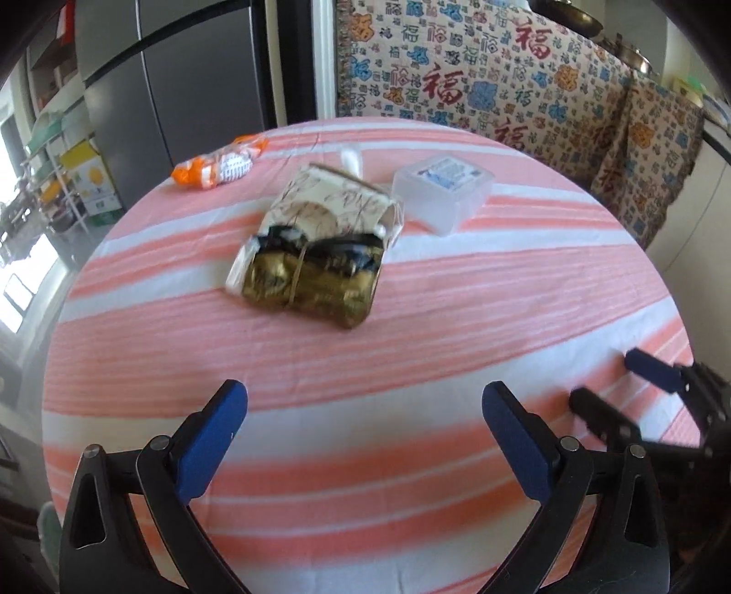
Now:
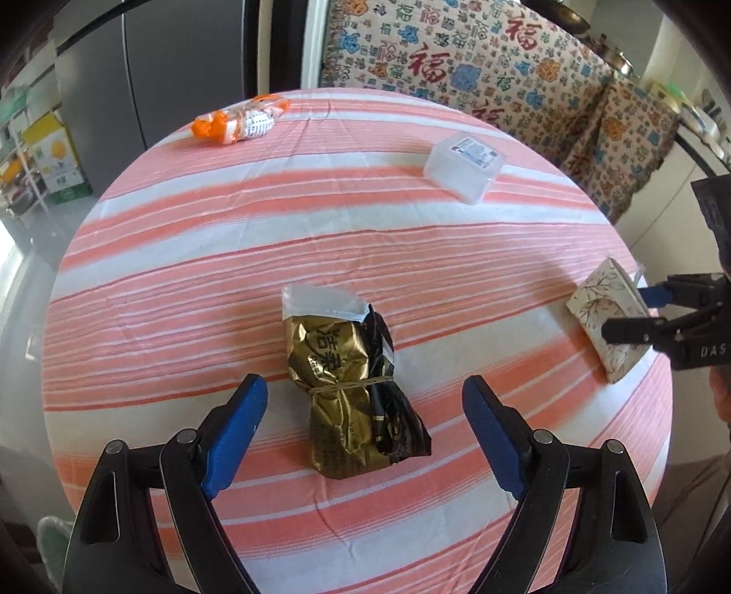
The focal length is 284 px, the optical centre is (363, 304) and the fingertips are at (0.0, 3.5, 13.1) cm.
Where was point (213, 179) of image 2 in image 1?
[186, 225]
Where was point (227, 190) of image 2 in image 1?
[195, 235]
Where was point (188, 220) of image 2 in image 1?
[157, 265]
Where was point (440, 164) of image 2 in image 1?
[406, 192]
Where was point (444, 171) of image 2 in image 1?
[411, 199]
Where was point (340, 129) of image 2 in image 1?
[318, 163]
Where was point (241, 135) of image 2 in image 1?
[217, 180]
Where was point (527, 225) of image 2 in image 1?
[517, 254]
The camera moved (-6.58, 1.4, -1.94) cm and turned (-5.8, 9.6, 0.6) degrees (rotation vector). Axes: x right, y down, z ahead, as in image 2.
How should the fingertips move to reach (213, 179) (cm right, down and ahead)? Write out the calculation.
Match in image 1: (186, 225)
Lens distortion: too large to triangulate
Estimated depth ≈ 19.0 cm
Right of the camera ≈ -12.1 cm
Down from the camera ≈ -10.1 cm
Offset = (right, down, depth) − fingertips = (-12.1, -10.1, 19.0) − (0.0, 3.5, 13.1) = (-12.1, -13.6, 5.9) cm
Is that point where the fingertips would close? no
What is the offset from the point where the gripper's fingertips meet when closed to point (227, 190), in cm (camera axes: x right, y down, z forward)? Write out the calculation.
Match in image 1: (195, 235)
Lens distortion: too large to triangulate
Estimated depth ≈ 18.4 cm
Right of the camera ≈ -10.2 cm
Down from the camera ≈ -8.6 cm
Offset = (right, down, depth) − fingertips = (-10.2, -8.6, 18.4) − (0.0, 3.5, 13.1) = (-10.2, -12.1, 5.3) cm
Is that point where the fingertips would close? no
